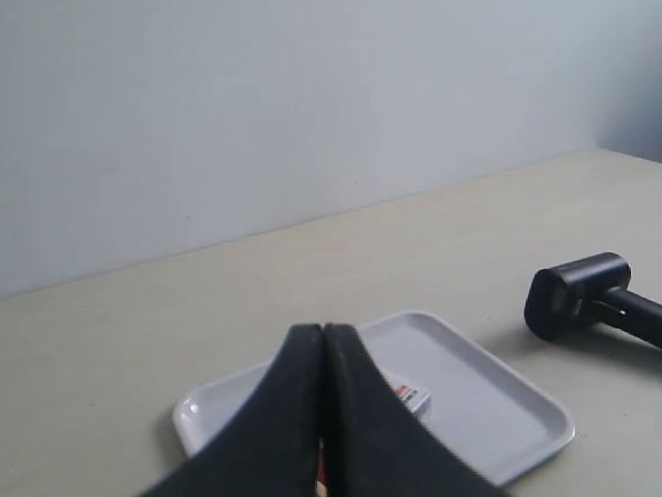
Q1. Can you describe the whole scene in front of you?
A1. My dark gripper is reaching over a shallow, pale rectangular tray on a beige surface, with a small item in the tray partly hidden behind the gripper. A black object with a thick head and a handle-like part lies to the right. A plain, pale wall is in the background.

Q2. depth from camera for the tray at pixel <496, 395>
A2. Close to 46.6 centimeters.

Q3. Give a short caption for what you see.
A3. Gripper over a tray on a table

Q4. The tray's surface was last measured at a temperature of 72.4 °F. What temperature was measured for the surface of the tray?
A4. The tray's surface was measured at 72.4 °F.

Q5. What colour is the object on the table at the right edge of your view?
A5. Black

